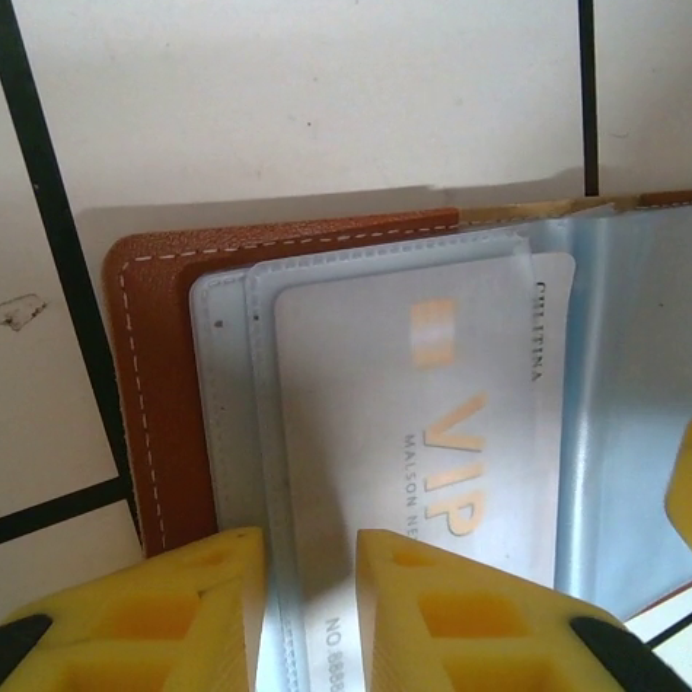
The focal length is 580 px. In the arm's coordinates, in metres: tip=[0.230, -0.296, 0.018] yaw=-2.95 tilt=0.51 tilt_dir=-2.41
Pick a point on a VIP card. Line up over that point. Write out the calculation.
VIP card: pixel (420, 415)
Going straight down, the gripper lands at: (302, 548)
Gap right in the image ≈ 0.021 m
Gap up in the image ≈ 0.020 m
Image right, in the arm's axes = (cos(yaw), sin(yaw)) = (cos(-2.95), sin(-2.95)) = (-0.982, -0.190)
Image up, in the arm's axes = (-sin(yaw), cos(yaw)) = (0.190, -0.982)
Move = gap right × image right + gap up × image up = 0.021 × (-0.982, -0.190) + 0.020 × (0.190, -0.982) = (-0.017, -0.024) m
New position = tip + move = (0.230, -0.296) + (-0.017, -0.024) = (0.213, -0.320) m
Distance to move = √((-0.017)² + (-0.024)²) = 0.029 m
Lined up already (within 0.02 m)? 0.029 ≥ 0.02, so no
